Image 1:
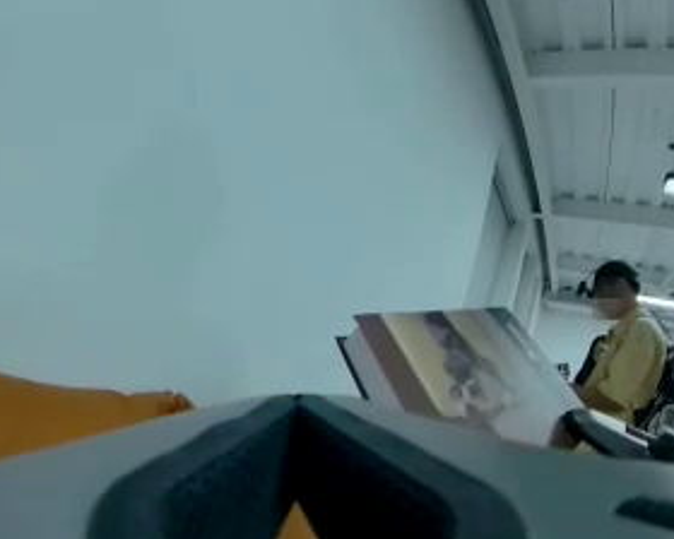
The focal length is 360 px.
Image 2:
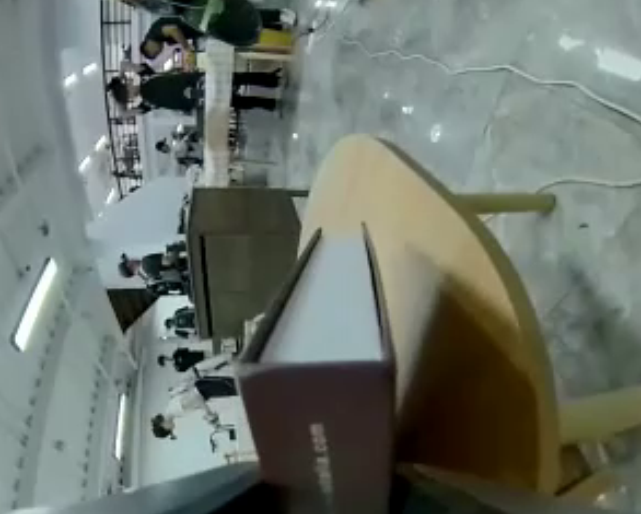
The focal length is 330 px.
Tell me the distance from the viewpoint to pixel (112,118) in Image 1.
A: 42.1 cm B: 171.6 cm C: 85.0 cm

A

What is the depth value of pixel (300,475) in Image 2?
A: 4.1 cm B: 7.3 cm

B

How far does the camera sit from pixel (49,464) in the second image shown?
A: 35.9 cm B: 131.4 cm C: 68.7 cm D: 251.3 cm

D

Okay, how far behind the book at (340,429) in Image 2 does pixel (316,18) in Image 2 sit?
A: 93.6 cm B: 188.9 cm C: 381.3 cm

B

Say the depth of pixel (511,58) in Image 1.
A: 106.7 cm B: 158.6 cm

B

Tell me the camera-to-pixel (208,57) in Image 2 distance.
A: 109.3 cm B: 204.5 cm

B

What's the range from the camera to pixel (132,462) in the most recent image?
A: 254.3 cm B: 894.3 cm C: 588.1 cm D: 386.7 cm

D

